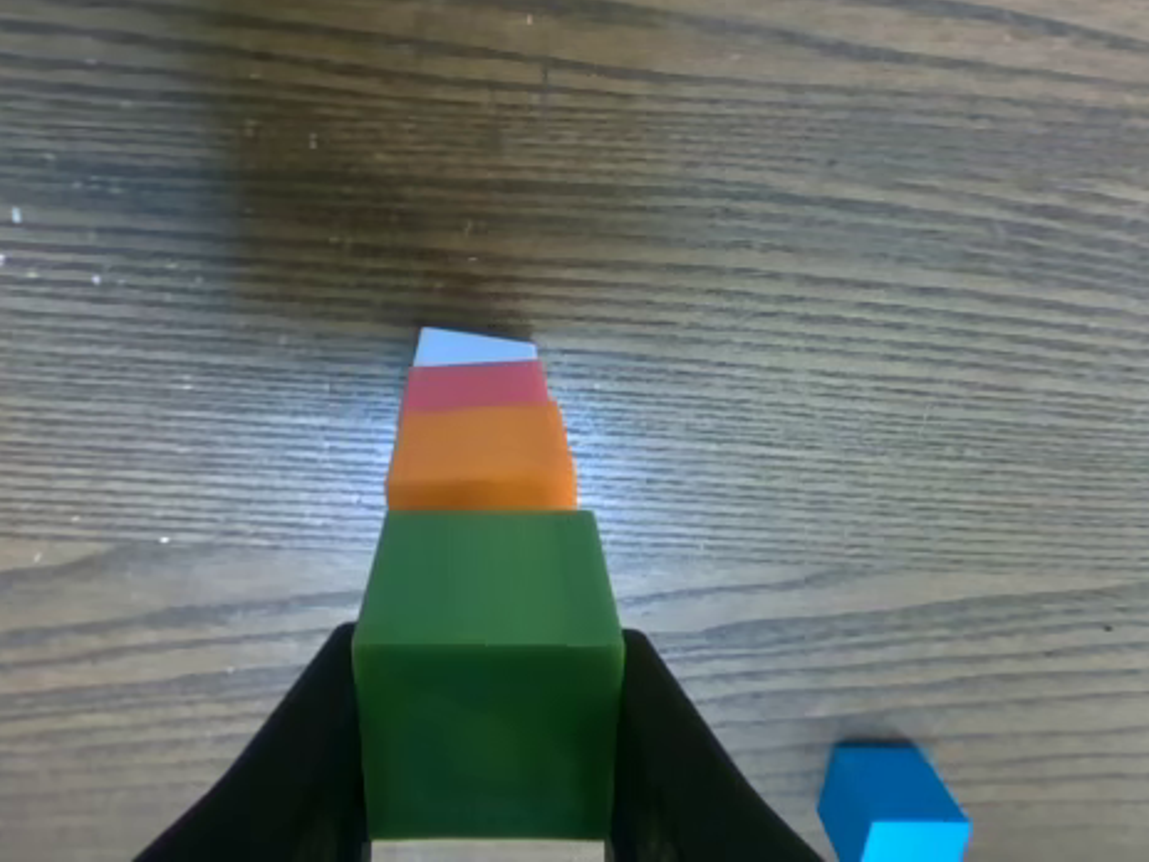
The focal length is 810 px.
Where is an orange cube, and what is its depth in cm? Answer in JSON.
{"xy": [481, 457], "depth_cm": 11.2}
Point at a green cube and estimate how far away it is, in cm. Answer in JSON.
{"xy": [489, 608], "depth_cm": 8.4}
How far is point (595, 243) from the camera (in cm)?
17.4
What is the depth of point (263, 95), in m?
0.16
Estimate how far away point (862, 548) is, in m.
0.20
